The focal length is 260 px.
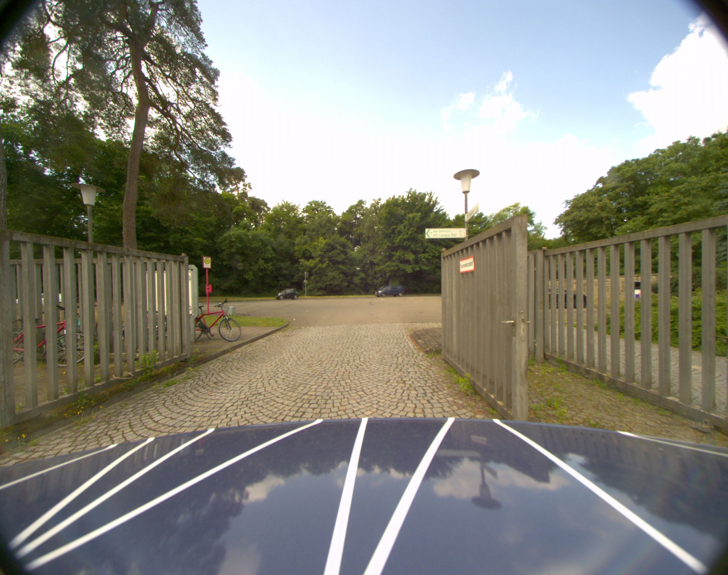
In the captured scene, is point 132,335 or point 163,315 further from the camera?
point 163,315

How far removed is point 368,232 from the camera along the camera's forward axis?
50.0m

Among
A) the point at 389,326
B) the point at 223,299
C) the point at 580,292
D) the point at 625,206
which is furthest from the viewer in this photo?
the point at 625,206

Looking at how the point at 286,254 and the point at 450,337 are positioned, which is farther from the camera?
the point at 286,254

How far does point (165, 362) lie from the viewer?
15.8ft

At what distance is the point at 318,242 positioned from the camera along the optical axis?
47.0 m

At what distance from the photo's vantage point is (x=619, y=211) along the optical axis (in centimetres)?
3953

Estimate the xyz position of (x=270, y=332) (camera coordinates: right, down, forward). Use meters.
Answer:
(-3.68, 1.64, 9.91)

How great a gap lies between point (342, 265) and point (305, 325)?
33.7 m

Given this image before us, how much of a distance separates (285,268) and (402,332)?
4096 centimetres

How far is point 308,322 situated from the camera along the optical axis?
13.3 meters

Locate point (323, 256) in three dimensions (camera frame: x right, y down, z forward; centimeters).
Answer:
(-739, -590, 4477)

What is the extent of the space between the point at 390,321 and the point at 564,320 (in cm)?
834

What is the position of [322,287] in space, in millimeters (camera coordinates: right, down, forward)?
(-7997, -458, 46924)

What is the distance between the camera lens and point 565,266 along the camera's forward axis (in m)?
4.50

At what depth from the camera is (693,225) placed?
23.5 m

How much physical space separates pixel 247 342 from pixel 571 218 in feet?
156

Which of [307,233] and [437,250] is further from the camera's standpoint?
[307,233]

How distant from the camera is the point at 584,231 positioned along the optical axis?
39238mm

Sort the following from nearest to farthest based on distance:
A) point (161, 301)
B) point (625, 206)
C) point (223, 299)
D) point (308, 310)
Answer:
1. point (161, 301)
2. point (308, 310)
3. point (223, 299)
4. point (625, 206)

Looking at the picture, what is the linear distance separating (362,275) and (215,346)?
4140 cm

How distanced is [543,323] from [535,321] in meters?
0.12

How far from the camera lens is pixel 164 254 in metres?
30.2
